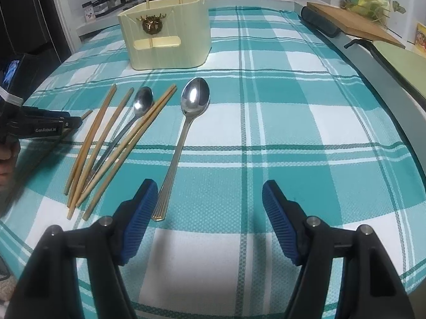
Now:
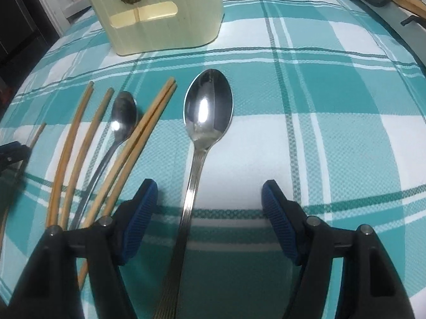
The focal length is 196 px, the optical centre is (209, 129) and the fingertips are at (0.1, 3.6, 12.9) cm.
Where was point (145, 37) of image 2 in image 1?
[156, 58]
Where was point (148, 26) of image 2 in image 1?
[159, 51]
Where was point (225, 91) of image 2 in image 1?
[206, 89]
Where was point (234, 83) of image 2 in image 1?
[212, 87]
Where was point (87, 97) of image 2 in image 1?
[112, 93]
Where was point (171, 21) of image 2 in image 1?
[175, 49]
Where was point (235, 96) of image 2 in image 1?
[212, 94]
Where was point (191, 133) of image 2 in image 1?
[185, 108]
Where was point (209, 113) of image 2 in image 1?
[196, 97]
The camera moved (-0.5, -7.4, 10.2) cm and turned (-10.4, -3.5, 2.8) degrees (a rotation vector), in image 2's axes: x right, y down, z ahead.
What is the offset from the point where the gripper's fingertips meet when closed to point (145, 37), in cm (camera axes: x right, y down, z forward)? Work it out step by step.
Match in image 1: (156, 58)
Lens distortion: too large to triangulate
Estimated depth ≈ 21.8 cm
Right of the camera ≈ -8.0 cm
Down from the camera ≈ -11.7 cm
Offset = (right, down, depth) - fingertips = (-8.0, -11.7, 21.8) - (0.1, 3.6, 12.9) = (-8.1, -15.3, 8.9) cm
Would closing now pinch that exact spot? no
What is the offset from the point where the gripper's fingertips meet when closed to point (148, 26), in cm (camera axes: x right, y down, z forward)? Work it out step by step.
Match in image 1: (159, 51)
Lens distortion: too large to triangulate
Estimated depth ≈ 20.5 cm
Right of the camera ≈ -7.4 cm
Down from the camera ≈ -12.4 cm
Offset = (right, down, depth) - fingertips = (-7.4, -12.4, 20.5) - (0.1, 3.6, 12.9) = (-7.5, -16.0, 7.6) cm
Would closing now pinch that exact spot? no
